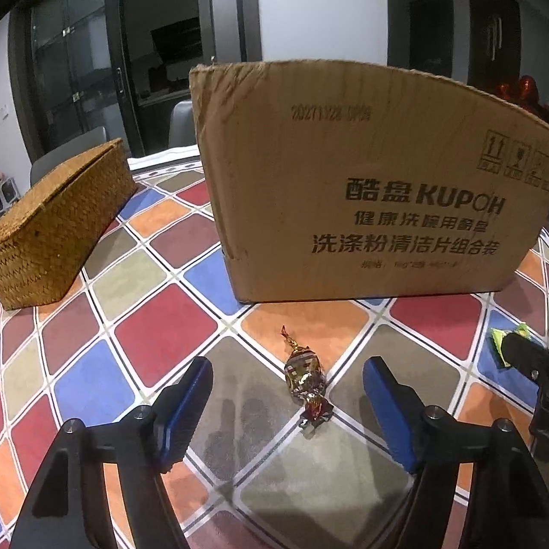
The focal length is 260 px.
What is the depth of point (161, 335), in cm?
17.1
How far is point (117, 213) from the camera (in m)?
0.303
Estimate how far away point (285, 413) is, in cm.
13.4
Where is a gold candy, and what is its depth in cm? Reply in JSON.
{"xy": [304, 378], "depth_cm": 13.1}
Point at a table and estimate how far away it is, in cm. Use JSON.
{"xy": [153, 331], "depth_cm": 17.4}
